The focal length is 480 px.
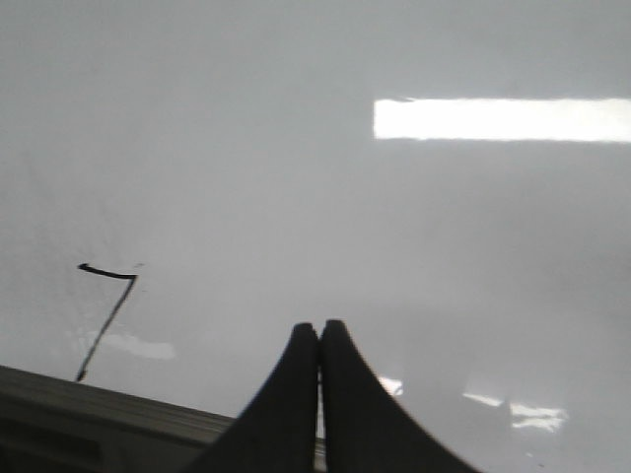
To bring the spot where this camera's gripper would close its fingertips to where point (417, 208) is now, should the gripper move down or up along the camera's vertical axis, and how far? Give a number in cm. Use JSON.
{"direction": "up", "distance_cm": 4.3}

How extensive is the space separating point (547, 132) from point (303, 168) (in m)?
0.161

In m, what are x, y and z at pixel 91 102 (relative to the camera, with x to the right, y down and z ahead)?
(-0.189, -0.102, 0.402)

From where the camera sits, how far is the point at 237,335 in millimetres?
324

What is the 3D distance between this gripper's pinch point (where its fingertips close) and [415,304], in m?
0.194

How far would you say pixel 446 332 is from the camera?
29.3 cm

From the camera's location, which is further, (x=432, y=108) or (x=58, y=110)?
(x=58, y=110)

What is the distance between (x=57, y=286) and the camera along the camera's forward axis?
0.369m

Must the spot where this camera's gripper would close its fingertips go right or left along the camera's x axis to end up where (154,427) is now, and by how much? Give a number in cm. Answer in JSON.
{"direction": "left", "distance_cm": 10.8}

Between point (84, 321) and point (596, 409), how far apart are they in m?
0.337

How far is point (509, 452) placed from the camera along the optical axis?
269 millimetres

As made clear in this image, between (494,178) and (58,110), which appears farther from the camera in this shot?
(58,110)

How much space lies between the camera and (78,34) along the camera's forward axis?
0.421 m

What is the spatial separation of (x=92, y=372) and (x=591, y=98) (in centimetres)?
38.0

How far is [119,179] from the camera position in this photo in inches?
14.89

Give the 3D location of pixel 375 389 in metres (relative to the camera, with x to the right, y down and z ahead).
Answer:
(0.009, 0.028, 0.082)

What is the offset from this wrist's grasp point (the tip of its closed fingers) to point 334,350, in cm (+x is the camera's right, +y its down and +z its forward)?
(0.2, -0.7, -2.1)

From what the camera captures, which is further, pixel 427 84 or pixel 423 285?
pixel 427 84

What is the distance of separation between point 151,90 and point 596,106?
1.056 feet

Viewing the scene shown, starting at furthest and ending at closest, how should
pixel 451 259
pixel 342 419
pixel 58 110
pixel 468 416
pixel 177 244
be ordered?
pixel 58 110, pixel 177 244, pixel 451 259, pixel 468 416, pixel 342 419

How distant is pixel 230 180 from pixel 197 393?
0.488 feet

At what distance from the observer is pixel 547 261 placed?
28.9cm

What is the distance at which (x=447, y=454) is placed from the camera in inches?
2.50

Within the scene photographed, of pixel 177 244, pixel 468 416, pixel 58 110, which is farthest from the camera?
pixel 58 110

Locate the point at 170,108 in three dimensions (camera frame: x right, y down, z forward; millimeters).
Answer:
(-118, -93, 382)

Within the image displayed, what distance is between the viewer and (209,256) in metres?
0.344

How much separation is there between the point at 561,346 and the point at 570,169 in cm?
10.6
